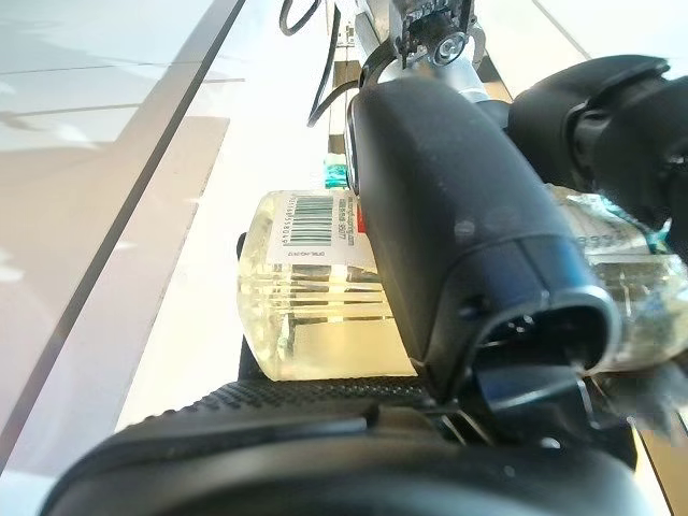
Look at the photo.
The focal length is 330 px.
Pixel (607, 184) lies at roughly 85 mm from the camera.
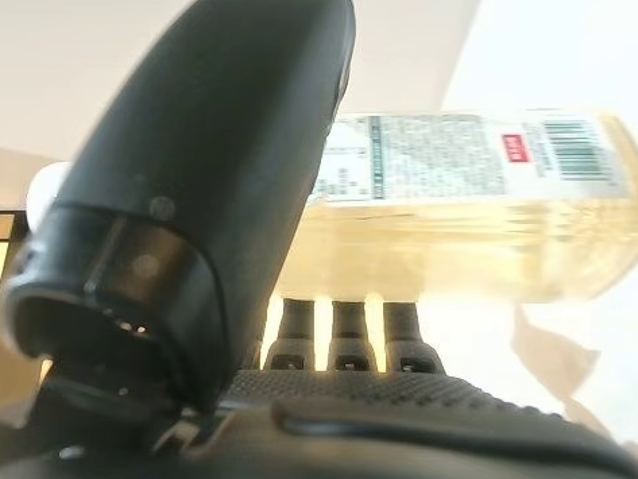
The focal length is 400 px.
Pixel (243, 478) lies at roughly 49 mm from the camera.
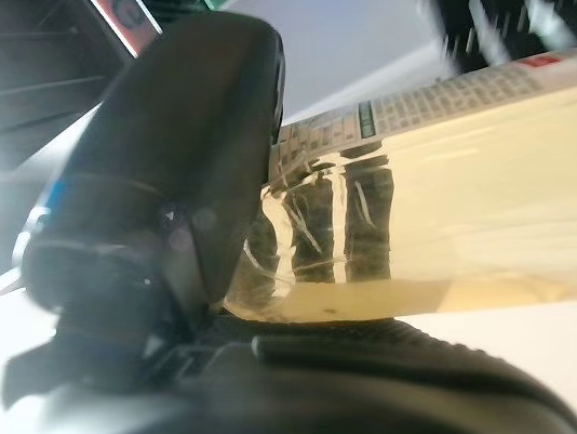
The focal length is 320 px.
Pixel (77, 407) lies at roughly 47 mm from the camera.
